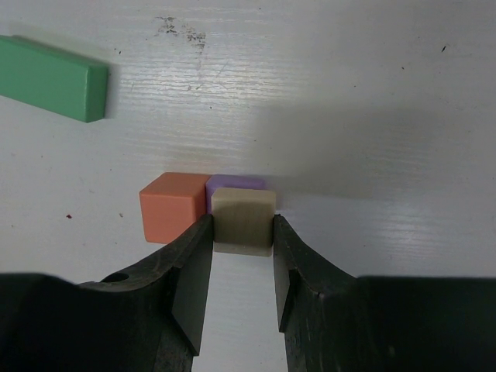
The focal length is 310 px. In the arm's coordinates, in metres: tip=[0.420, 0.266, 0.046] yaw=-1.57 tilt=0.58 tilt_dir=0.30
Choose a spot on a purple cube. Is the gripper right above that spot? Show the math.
Purple cube: pixel (218, 181)
Where the gripper would land: (242, 222)
Gap right in the image ≈ -0.018 m
Gap up in the image ≈ 0.014 m
Image right, in the arm's axes = (cos(yaw), sin(yaw)) = (cos(-1.57), sin(-1.57)) = (0.001, -1.000)
Image up, in the arm's axes = (-sin(yaw), cos(yaw)) = (1.000, 0.001)
Move = gap right × image right + gap up × image up = -0.018 × (0.001, -1.000) + 0.014 × (1.000, 0.001) = (0.014, 0.018) m
Goal = tip + move = (0.420, 0.266) + (0.014, 0.018) = (0.434, 0.284) m
Distance to move = √(0.014² + 0.018²) = 0.023 m
Lined up (within 0.02 m)? 0.023 ≥ 0.02, so no
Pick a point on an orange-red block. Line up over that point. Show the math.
Orange-red block: pixel (173, 201)
Where the gripper would land: (242, 222)
Gap right in the image ≈ -0.034 m
Gap up in the image ≈ 0.010 m
Image right, in the arm's axes = (cos(yaw), sin(yaw)) = (cos(-1.57), sin(-1.57)) = (0.001, -1.000)
Image up, in the arm's axes = (-sin(yaw), cos(yaw)) = (1.000, 0.001)
Move = gap right × image right + gap up × image up = -0.034 × (0.001, -1.000) + 0.010 × (1.000, 0.001) = (0.010, 0.034) m
Goal = tip + move = (0.420, 0.266) + (0.010, 0.034) = (0.430, 0.300) m
Distance to move = √(0.010² + 0.034²) = 0.035 m
Lined up before the move (within 0.02 m)? 0.035 ≥ 0.02, so no
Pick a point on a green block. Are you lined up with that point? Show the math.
Green block: pixel (52, 79)
Where the gripper would land: (242, 222)
Gap right in the image ≈ -0.100 m
Gap up in the image ≈ 0.067 m
Image right, in the arm's axes = (cos(yaw), sin(yaw)) = (cos(-1.57), sin(-1.57)) = (0.001, -1.000)
Image up, in the arm's axes = (-sin(yaw), cos(yaw)) = (1.000, 0.001)
Move = gap right × image right + gap up × image up = -0.100 × (0.001, -1.000) + 0.067 × (1.000, 0.001) = (0.067, 0.100) m
Goal = tip + move = (0.420, 0.266) + (0.067, 0.100) = (0.487, 0.366) m
Distance to move = √(0.067² + 0.100²) = 0.120 m
Lined up (within 0.02 m)? 0.120 ≥ 0.02, so no
